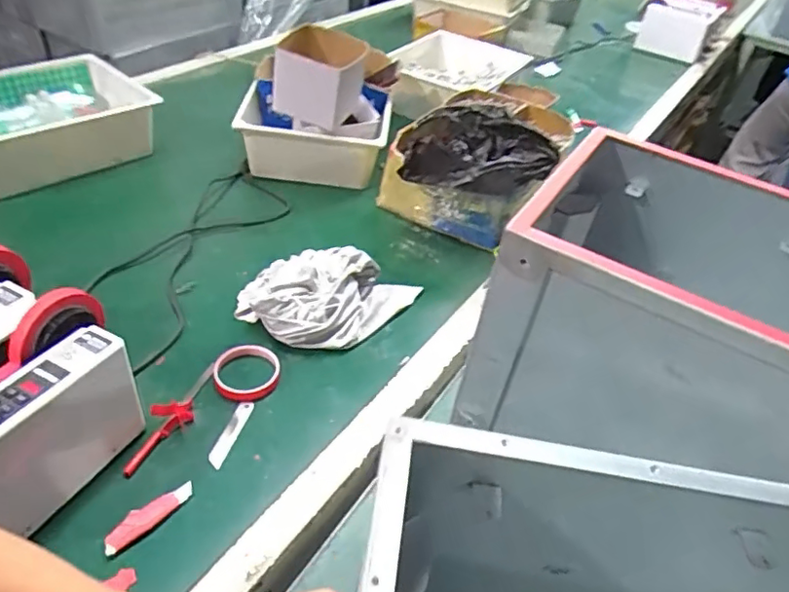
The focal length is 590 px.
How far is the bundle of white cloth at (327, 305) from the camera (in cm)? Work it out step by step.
Opposite edges: (236, 299), (417, 297)
Physical span ≈ 26.5 cm
Span in the image = √((417 − 236)² + (299 − 297)²) = 181 px
Distance = focal length × physical span ÷ span in the image = 590 × 26.5 ÷ 181 = 86.4 cm
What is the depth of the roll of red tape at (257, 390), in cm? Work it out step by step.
Opposite edges: (211, 373), (280, 373)
Physical span ≈ 9.0 cm
Span in the image = 280 − 211 = 69 px
Distance = focal length × physical span ÷ span in the image = 590 × 9.0 ÷ 69 = 77.0 cm
